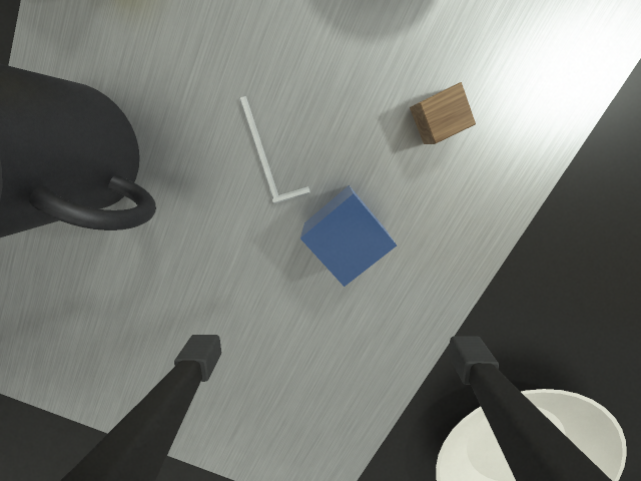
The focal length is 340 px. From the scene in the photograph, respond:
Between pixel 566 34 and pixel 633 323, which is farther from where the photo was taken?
pixel 633 323

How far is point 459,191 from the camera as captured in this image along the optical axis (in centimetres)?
22.8

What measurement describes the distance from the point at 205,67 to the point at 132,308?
0.182 metres

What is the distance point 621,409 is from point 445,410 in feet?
0.474

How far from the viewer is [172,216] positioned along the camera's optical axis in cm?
23.7

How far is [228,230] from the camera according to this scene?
239 millimetres

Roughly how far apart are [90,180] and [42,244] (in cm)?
10.4

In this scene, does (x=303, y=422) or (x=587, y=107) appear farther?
(x=303, y=422)

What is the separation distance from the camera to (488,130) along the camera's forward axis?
21.7 centimetres

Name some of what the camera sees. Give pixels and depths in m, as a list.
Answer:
- hex key [264, 160]: 0.221 m
- plate [564, 409]: 0.267 m
- cube [347, 236]: 0.196 m
- block [443, 114]: 0.191 m
- mug [65, 156]: 0.162 m

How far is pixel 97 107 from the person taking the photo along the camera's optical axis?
194mm

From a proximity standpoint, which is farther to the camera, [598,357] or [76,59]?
[598,357]

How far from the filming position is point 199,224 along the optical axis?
0.238 m

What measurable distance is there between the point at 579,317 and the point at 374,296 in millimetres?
158

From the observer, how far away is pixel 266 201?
0.763 ft

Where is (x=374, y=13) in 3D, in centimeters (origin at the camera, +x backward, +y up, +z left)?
(-20.0, 13.5, -3.2)

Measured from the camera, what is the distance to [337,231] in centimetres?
19.6

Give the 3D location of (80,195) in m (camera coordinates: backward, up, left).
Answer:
(-0.182, 0.024, 0.130)
